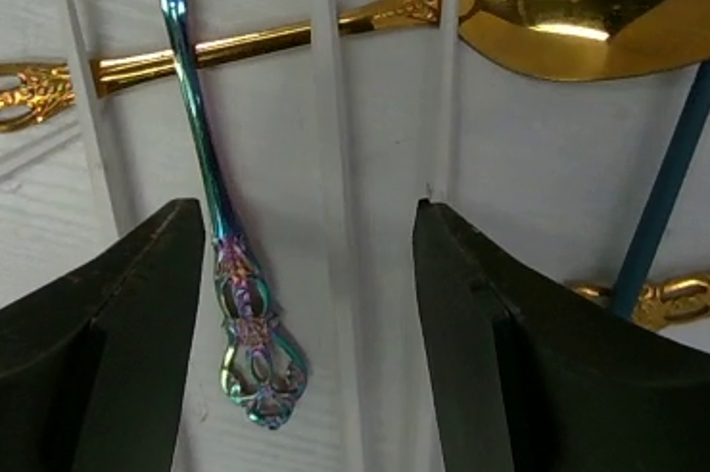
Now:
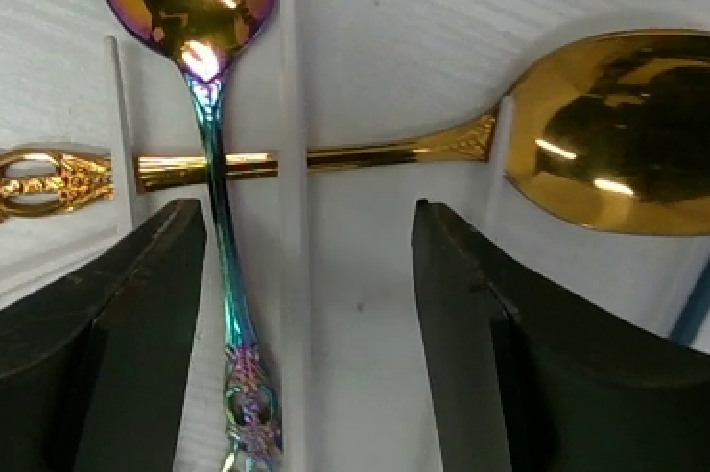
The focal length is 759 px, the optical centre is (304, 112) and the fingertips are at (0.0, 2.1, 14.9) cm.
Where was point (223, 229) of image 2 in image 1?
[199, 126]
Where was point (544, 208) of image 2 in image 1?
[505, 66]
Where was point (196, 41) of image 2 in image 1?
out of view
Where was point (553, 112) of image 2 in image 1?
out of view
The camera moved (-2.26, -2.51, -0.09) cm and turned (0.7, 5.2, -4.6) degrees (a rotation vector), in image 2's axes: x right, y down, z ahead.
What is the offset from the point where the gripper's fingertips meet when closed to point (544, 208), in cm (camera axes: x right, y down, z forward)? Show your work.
In image 1: (505, 66)
Lens distortion: small
Without the rotation = (505, 66) rotated by (-0.7, -5.2, 4.6) degrees = (435, 89)
Disparity in y = 89 - 208 = -119 px
Pixels from centre = 89 - 112 = -23 px
Depth = (focal length * move down - pixels from centre * move ahead) / disparity = (759 * (-2.51) - (-23) * (-0.09)) / (-119) = (-1905.09 - 2.07) / (-119) = -1907.16 / (-119) = 16.0 cm
Right of the camera = (x - centre x) * depth / focal length = (544 - 304) * 16.0 / 759 = 5.1 cm
Down from the camera = (y - centre y) * depth / focal length = (208 - 112) * 16.0 / 759 = 2.0 cm
From the fingertips = (right, down, depth) - fingertips = (5.1, 2.0, 16.0) - (0.0, 2.1, 14.9) = (5.1, -0.1, 1.1) cm
Between the fingers? no
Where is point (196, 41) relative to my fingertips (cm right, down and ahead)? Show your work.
In image 1: out of view, so can't triangulate
Depth ≈ 14.0 cm
Right of the camera = (x - centre x) * depth / focal length = (196 - 304) * 14.0 / 759 = -2.0 cm
Down from the camera = (y - centre y) * depth / focal length = (41 - 112) * 14.0 / 759 = -1.3 cm
From the fingertips = (right, down, depth) - fingertips = (-2.0, -1.3, 14.0) - (0.0, 2.1, 14.9) = (-2.0, -3.4, -0.9) cm
Between the fingers? no
